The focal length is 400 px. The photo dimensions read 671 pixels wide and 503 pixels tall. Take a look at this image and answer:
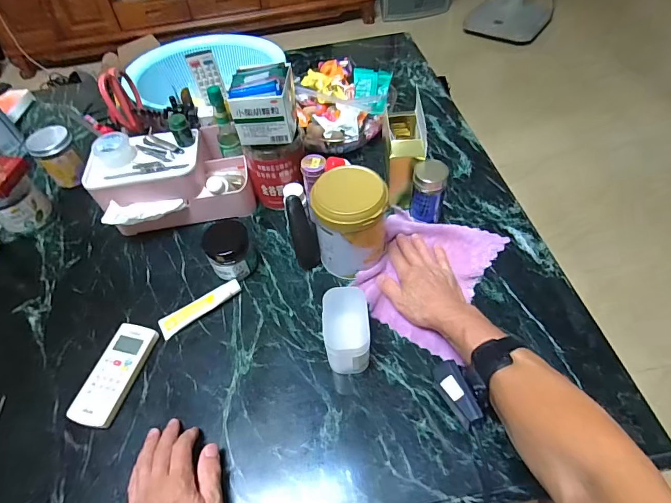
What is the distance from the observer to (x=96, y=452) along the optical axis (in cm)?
48.0

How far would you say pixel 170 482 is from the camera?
0.408 metres

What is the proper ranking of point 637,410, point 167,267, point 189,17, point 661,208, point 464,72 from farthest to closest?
point 464,72, point 189,17, point 661,208, point 167,267, point 637,410

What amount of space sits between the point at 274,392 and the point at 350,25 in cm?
230.1

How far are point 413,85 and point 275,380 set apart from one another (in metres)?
0.737

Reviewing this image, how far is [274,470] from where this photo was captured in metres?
0.455

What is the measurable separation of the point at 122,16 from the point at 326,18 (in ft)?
3.488

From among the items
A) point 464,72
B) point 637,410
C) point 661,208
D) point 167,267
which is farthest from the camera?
point 464,72

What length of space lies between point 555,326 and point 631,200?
0.940 meters

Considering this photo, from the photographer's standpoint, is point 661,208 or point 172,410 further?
point 661,208

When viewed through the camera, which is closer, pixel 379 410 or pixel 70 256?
pixel 379 410

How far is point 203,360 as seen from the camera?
541mm

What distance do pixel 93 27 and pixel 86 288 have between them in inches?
77.89

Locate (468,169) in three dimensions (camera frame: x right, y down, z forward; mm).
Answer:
(244, -150, 729)

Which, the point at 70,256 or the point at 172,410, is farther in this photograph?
the point at 70,256

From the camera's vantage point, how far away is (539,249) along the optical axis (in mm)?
614

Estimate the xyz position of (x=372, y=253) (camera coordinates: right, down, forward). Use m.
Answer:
(0.054, 0.003, 0.577)

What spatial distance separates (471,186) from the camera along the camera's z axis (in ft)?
2.310

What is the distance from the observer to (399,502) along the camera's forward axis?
429 millimetres

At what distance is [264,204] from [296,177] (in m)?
0.082

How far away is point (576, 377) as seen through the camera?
48.9cm

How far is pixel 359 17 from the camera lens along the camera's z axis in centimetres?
226.1

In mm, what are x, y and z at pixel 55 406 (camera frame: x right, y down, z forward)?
(-365, 202, 515)
